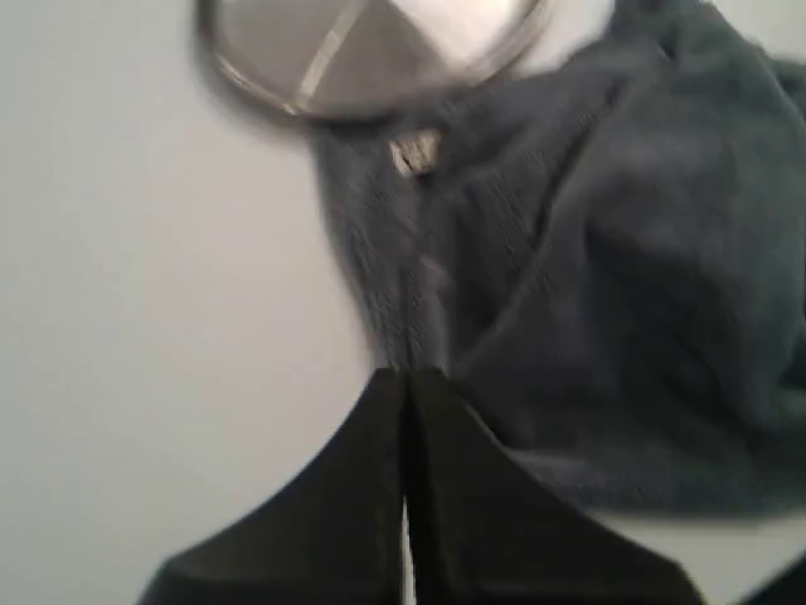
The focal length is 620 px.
How far in front of the end effector tip, along its axis, is the plate at pixel (364, 52), in cm? Roughly is fine. Say it as you would aloud. Thirty-six centimetres.
What is the distance that the fingertips are from the towel at pixel (593, 252), in cm? Roughly is fine. Say it as you would aloud. Twenty centimetres.
Side offset from my fingertips to the plate at pixel (364, 52), in cm? Roughly is fine. Say it as you would aloud. Left by three centimetres.
End effector frame, image vertical: up or down toward the plate at pixel (364, 52)? Up.
